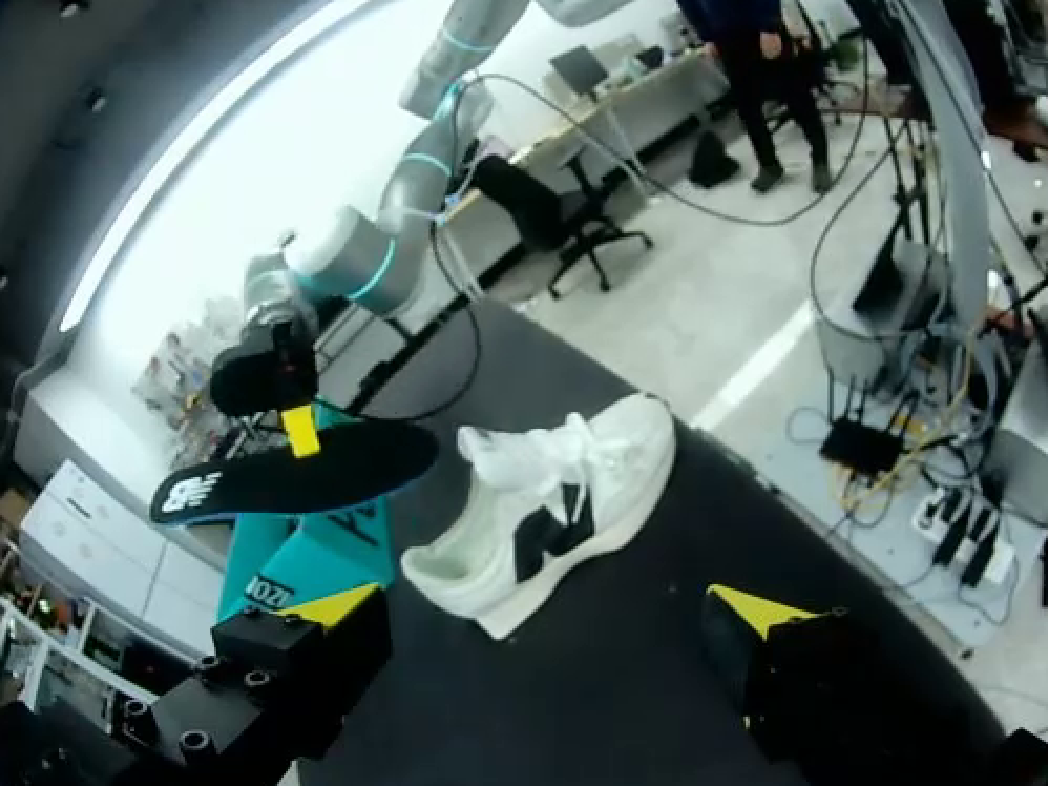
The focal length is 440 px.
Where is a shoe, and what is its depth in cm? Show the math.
Location: (561, 497)
Edge pixels: (415, 585), (657, 399)
Apparent size = sqrt((657 - 415)^2 + (585 - 399)^2) = 305 px
Real size: about 28.3 cm
Distance = focal length * real size / apparent size = 440 * 28.3 / 305 = 40.8 cm
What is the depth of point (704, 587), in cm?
32.7
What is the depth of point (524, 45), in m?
2.490
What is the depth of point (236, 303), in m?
2.398
